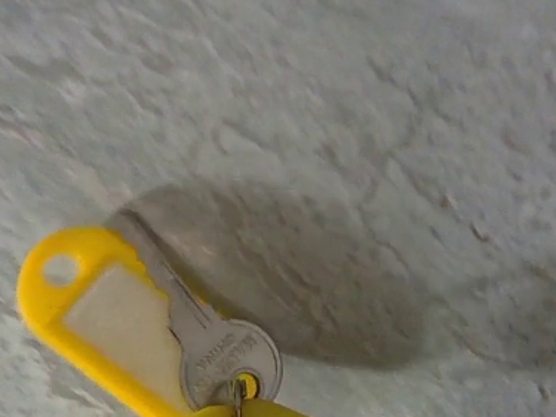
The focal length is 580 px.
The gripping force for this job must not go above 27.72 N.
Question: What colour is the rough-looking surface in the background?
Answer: Mostly grey

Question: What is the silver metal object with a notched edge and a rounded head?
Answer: Key

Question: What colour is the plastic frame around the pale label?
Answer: The plastic frame is yellow.

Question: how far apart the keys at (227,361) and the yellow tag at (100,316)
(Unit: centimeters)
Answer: Approximately 2.4 cm.

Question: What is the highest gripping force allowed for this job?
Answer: The highest gripping force allowed is 27.72 N.

